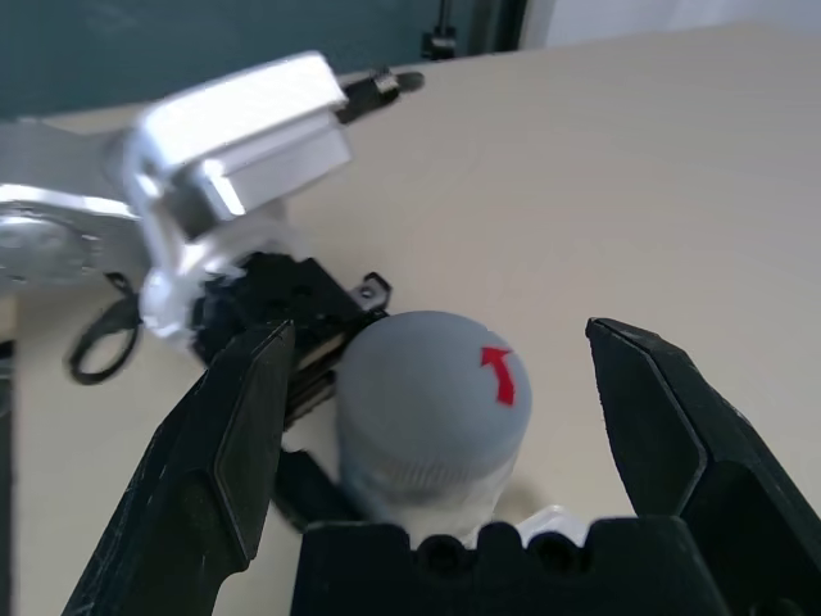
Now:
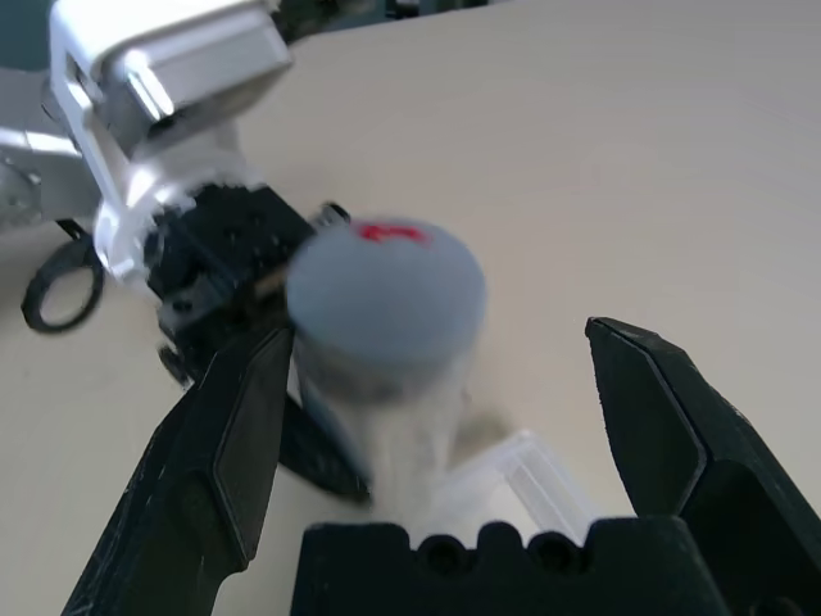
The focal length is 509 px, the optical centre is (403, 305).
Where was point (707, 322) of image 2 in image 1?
[745, 398]
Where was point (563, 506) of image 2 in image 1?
hidden
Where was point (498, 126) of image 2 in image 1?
[532, 183]
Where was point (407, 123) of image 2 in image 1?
[442, 177]
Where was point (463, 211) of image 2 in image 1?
[496, 269]
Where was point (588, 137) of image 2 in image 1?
[622, 197]
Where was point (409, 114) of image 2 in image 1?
[444, 168]
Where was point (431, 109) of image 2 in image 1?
[466, 164]
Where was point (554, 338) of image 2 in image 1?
[586, 407]
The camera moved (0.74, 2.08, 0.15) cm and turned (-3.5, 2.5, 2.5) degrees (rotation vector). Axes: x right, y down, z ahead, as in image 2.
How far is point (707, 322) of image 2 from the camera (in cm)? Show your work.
In image 1: (745, 398)
Lens distortion: small
Without the rotation = (745, 398) rotated by (3.5, -2.5, -2.5) degrees = (714, 350)
Shift in y = 350 - 322 = 28 px
Pixels from centre = 350 - 305 = 45 px
Depth = (focal length · move down - pixels from centre · move ahead) / shift = (509 · 2.08 - 45 · 0.15) / 28 = (1058.72 - 6.75) / 28 = 1051.97 / 28 = 37.6 cm
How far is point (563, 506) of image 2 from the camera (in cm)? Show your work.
In image 1: hidden, so can't triangulate
Estimated depth ≈ 26.8 cm
